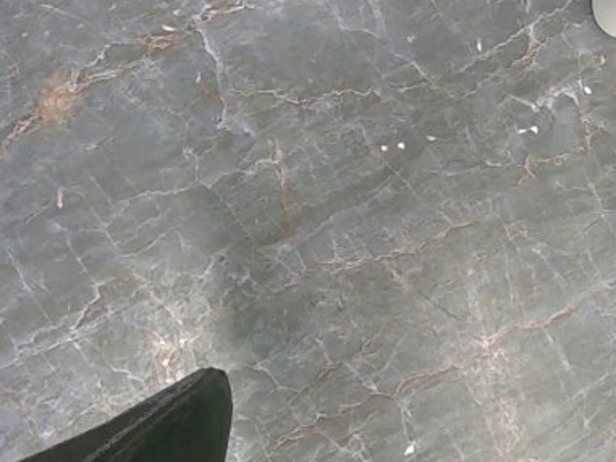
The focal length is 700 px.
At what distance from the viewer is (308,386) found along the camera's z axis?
298 millimetres

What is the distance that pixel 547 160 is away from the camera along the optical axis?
11.97 inches

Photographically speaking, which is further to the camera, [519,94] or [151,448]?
[519,94]

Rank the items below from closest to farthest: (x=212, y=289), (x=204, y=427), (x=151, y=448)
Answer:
(x=151, y=448), (x=204, y=427), (x=212, y=289)

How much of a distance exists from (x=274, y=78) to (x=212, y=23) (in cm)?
3.1

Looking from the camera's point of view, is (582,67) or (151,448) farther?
(582,67)

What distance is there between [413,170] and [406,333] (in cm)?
7.1

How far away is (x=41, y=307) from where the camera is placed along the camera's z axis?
0.293 meters

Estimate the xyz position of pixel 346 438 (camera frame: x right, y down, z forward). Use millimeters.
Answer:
(17, 90, 298)

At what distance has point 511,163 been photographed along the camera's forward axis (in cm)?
30.3

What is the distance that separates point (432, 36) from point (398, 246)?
0.298 feet

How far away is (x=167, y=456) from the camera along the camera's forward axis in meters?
0.116

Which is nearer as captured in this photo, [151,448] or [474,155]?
[151,448]

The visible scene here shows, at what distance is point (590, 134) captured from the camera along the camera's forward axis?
1.001 ft

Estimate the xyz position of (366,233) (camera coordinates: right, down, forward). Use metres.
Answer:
(0.026, 0.001, 0.300)

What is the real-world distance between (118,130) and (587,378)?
0.747ft

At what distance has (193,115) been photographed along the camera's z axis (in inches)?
11.71

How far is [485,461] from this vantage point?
0.301 metres

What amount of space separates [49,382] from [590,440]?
9.24 inches

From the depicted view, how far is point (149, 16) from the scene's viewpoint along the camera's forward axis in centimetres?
29.7

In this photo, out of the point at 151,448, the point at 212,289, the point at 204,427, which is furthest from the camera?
the point at 212,289

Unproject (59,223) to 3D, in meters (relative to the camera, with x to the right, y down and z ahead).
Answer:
(-0.094, -0.002, 0.294)

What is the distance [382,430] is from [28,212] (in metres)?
0.166
